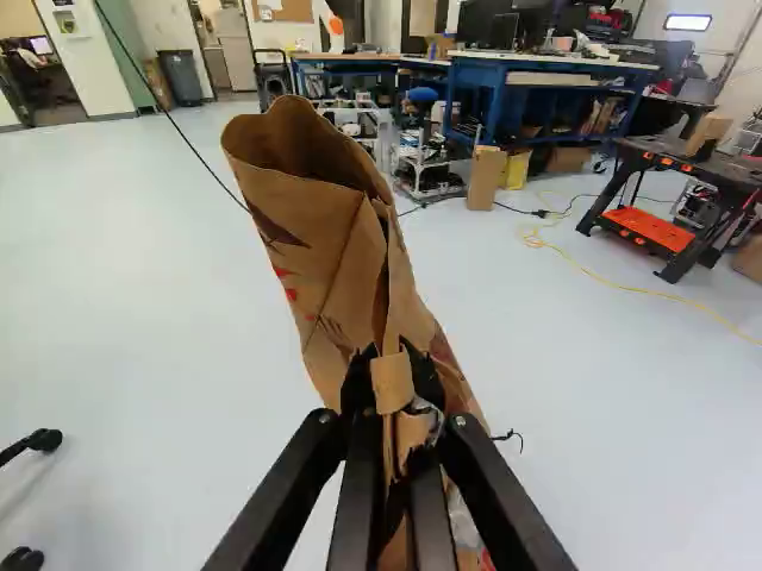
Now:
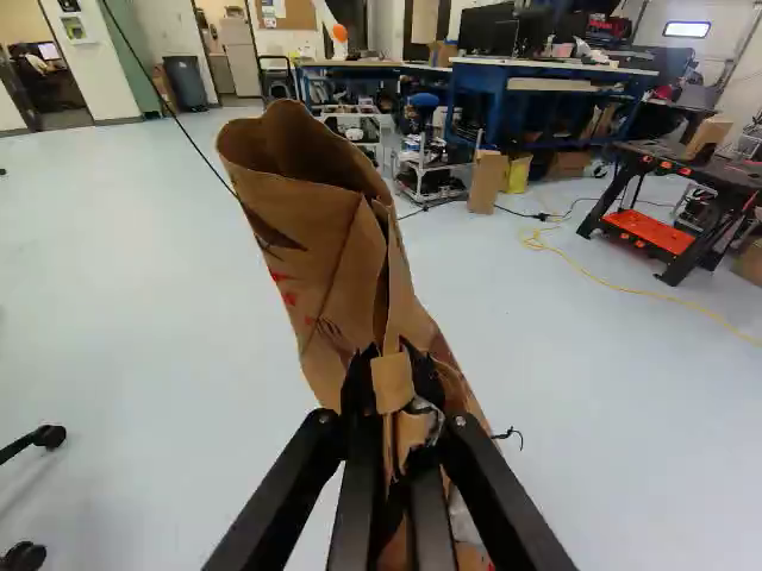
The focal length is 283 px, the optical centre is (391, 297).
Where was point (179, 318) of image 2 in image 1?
[175, 318]
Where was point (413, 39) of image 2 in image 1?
[411, 32]
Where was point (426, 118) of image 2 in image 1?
[425, 113]
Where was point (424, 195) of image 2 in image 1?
[422, 192]
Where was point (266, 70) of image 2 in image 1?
[261, 64]
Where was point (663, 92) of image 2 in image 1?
[664, 86]
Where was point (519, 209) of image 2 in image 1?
[518, 206]
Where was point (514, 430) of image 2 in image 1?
[515, 432]
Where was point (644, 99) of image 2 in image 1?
[645, 93]
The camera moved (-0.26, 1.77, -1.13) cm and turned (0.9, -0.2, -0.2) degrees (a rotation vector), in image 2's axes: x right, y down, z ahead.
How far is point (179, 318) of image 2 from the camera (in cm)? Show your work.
In image 1: (175, 318)
Lens distortion: small
With the camera's turn undone = (175, 318) rotated by (-0.9, 0.2, 0.2) degrees = (176, 322)
Disparity in y = 322 − 318 = 4 px, too small to triangulate
Depth ≈ 136.7 cm
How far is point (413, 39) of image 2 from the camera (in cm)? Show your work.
In image 1: (411, 32)
Lens distortion: small
With the camera's turn undone = (411, 32) rotated by (-0.9, 0.2, 0.2) degrees = (413, 40)
Disparity in y = 40 − 39 = 1 px, too small to triangulate
Depth ≈ 537.3 cm
